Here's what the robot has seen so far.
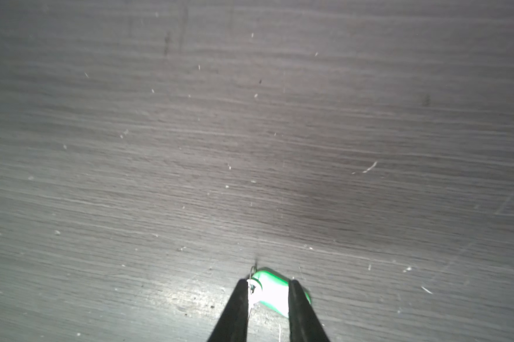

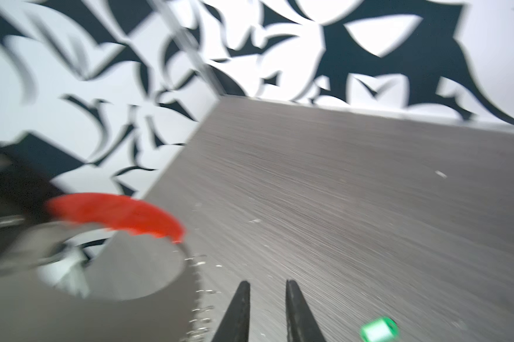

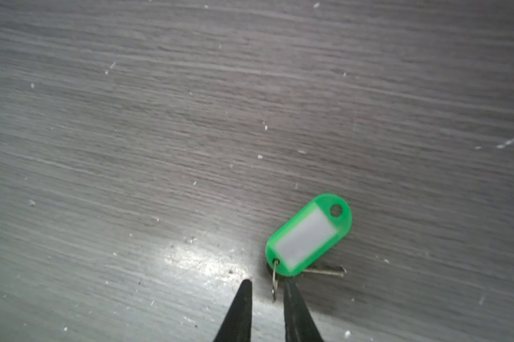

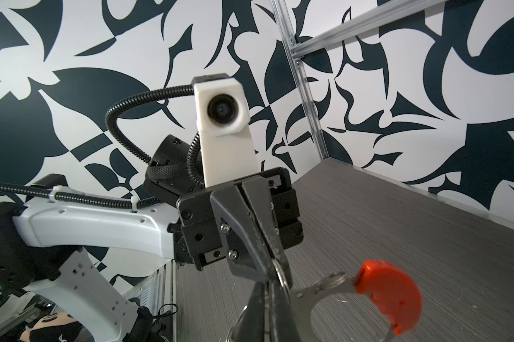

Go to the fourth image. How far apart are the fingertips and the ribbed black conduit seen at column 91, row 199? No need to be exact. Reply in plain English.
About 29 centimetres straight-line.
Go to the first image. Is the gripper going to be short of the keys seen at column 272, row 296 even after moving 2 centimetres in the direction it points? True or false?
true
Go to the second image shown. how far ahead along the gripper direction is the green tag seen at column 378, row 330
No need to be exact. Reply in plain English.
The green tag seen at column 378, row 330: 9 centimetres.
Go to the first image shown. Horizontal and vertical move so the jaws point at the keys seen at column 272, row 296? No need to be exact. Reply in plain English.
0 centimetres to the right and 5 centimetres down should do it.
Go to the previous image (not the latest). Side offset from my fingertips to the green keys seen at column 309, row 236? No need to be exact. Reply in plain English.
Roughly 2 centimetres to the right for the green keys seen at column 309, row 236.
